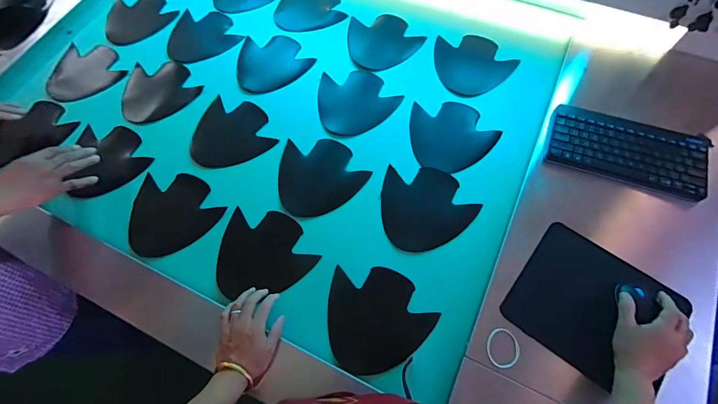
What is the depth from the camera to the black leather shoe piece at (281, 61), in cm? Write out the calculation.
Edges: (237, 61), (316, 61)
Actual size parallel to the image plane ≈ 19.8 cm
Size in pixels = 316 − 237 = 79 px
Focal length ≈ 360 px
Depth = focal length × actual size ÷ size in pixels = 360 × 19.8 ÷ 79 = 90.2 cm
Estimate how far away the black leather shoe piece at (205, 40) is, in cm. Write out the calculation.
Edges: (169, 37), (244, 37)
Actual size parallel to the image plane ≈ 19.7 cm
Size in pixels = 244 − 169 = 75 px
Depth = focal length × actual size ÷ size in pixels = 360 × 19.7 ÷ 75 = 94.6 cm
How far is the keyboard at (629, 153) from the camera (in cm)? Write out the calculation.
Edges: (549, 135), (708, 171)
Actual size parallel to the image plane ≈ 31.9 cm
Size in pixels = √((708 − 549)² + (171 − 135)²) = 163 px
Depth = focal length × actual size ÷ size in pixels = 360 × 31.9 ÷ 163 = 70.5 cm
